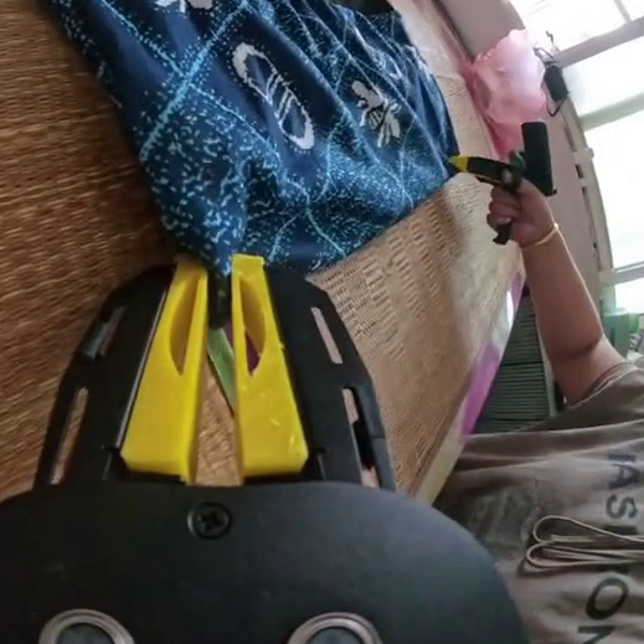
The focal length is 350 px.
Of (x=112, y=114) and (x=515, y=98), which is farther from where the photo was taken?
(x=515, y=98)

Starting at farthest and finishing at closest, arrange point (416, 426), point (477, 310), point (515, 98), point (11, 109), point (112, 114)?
point (515, 98) → point (477, 310) → point (416, 426) → point (112, 114) → point (11, 109)

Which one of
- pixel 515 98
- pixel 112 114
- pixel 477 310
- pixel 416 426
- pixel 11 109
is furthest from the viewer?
pixel 515 98

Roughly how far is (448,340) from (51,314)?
21.14 inches

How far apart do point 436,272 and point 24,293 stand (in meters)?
0.518

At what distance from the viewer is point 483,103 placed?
1106 mm

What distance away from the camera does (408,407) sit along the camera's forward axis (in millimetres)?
446

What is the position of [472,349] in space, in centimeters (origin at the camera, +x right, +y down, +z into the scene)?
(28.3, 5.8, 64.9)

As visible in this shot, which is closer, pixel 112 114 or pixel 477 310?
pixel 112 114

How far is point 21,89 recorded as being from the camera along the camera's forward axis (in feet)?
0.360

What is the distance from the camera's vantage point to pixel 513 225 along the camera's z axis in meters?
0.571

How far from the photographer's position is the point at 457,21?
1.223 metres

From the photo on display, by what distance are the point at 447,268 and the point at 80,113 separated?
0.552 meters

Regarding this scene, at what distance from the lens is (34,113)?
0.389 feet

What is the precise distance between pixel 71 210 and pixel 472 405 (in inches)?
27.46

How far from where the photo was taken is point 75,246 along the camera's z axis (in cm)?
14.6

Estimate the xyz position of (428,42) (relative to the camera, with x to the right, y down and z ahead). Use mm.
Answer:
(354, -740, 773)

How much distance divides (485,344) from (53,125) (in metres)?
0.787

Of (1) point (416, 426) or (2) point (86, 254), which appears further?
(1) point (416, 426)

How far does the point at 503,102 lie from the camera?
3.545 ft

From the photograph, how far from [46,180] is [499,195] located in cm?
64.5

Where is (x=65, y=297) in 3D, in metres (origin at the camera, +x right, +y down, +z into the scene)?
(-0.126, -0.008, 0.142)

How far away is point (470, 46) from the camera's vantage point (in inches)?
49.68
